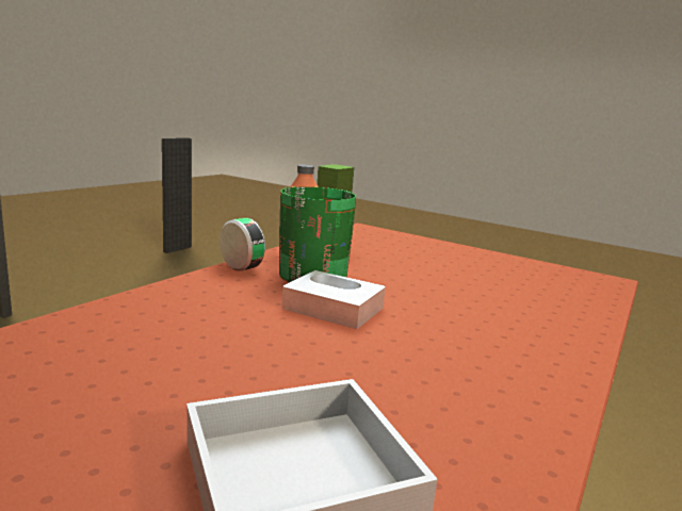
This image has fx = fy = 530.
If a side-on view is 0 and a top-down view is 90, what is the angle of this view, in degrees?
16
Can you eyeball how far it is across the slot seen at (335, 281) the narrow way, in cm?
4.4
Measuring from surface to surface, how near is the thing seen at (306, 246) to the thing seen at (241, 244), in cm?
2.3
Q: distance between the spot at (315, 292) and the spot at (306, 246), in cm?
11.8
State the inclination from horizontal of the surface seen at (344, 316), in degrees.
90
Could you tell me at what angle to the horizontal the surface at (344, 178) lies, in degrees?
90
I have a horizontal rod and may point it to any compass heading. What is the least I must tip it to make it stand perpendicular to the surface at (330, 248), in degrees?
2
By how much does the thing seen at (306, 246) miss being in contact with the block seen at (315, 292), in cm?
1.6
